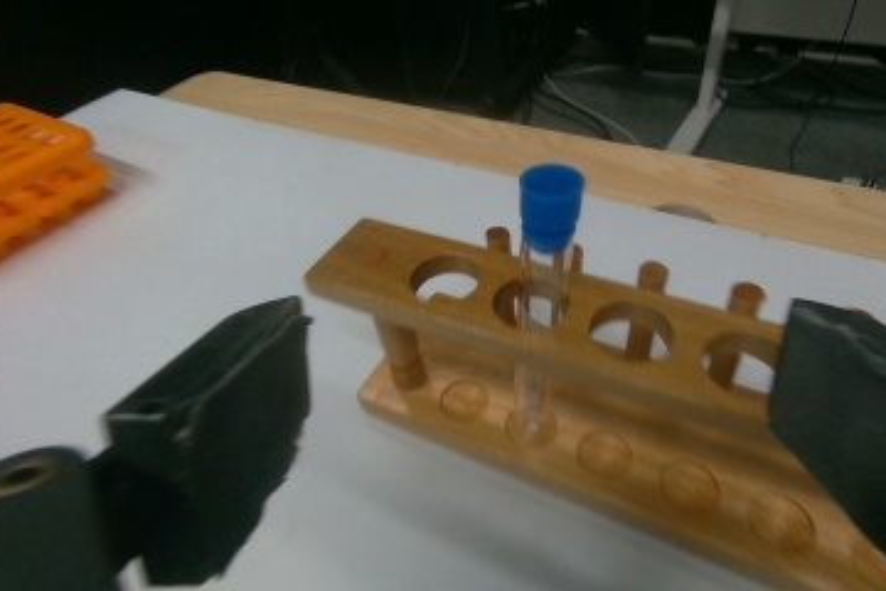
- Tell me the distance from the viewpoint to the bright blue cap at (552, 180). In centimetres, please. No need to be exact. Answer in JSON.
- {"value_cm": 13}
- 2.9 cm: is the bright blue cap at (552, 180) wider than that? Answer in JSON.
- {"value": false}
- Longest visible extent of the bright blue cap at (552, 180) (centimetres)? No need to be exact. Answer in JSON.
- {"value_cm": 2}
